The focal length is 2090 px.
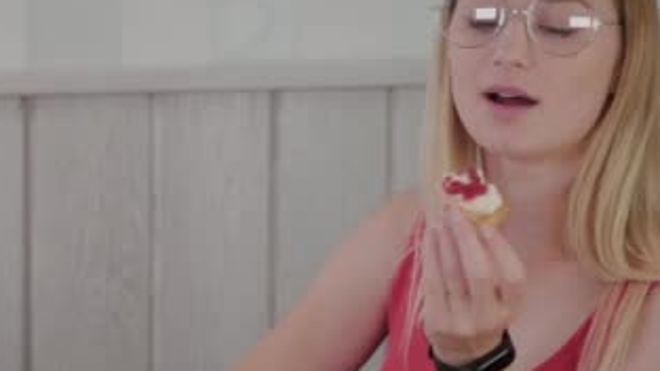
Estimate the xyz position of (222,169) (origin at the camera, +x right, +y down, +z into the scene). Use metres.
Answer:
(-0.15, -0.02, 3.00)

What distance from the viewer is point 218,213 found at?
301 centimetres

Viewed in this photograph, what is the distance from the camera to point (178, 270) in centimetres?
300

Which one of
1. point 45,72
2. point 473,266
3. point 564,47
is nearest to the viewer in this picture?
point 473,266

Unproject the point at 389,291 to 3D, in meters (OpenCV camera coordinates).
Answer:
(0.07, 0.12, 2.45)

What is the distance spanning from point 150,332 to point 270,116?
13.9 inches

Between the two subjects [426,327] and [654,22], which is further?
[654,22]

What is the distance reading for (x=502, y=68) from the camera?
215 centimetres

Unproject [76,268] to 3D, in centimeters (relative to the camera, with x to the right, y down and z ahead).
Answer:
(-36, 12, 296)

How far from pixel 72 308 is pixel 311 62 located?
19.2 inches

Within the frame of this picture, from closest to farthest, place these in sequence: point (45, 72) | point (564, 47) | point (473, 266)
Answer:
point (473, 266) < point (564, 47) < point (45, 72)

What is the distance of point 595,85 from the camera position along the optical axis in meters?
2.18

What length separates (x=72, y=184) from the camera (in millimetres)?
2933

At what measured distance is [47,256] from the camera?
2939mm

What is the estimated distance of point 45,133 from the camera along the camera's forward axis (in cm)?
291

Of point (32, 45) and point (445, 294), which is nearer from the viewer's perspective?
point (445, 294)

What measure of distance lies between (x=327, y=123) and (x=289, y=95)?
7 cm

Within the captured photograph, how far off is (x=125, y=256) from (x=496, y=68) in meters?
0.96

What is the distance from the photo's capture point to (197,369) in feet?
9.96

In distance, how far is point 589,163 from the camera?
7.20 ft

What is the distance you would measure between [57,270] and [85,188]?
0.40 ft

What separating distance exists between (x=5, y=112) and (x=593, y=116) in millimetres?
1004
